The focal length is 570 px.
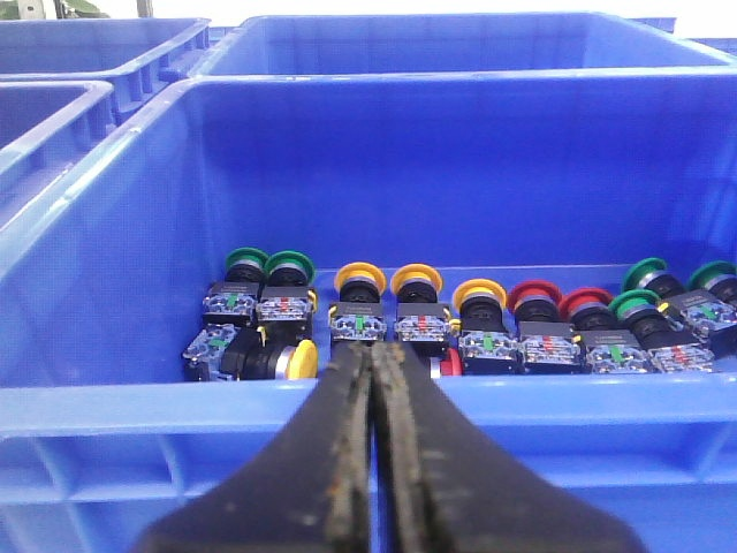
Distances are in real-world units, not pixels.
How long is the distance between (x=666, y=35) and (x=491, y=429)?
0.503 meters

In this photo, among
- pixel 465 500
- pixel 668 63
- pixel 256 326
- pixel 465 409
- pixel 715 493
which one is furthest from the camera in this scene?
pixel 668 63

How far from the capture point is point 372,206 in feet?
1.444

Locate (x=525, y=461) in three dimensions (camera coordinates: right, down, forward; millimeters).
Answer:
(45, 60, 164)

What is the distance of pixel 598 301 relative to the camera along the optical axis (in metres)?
0.386

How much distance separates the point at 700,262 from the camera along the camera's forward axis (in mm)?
460

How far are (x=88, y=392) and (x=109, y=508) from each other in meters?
0.044

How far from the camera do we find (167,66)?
51.9 centimetres

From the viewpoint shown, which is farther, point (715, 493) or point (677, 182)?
point (677, 182)

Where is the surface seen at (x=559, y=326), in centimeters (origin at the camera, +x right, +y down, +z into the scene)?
(12.1, 4.7, 36.3)

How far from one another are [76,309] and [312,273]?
214mm

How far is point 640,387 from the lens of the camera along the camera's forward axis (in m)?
0.151

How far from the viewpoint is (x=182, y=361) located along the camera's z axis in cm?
35.2

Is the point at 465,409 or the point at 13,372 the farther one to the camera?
the point at 13,372

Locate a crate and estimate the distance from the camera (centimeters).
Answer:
[115, 404], 14.6 centimeters

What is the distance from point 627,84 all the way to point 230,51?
337 mm

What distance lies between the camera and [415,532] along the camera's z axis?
68mm

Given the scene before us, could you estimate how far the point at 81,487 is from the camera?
0.161m
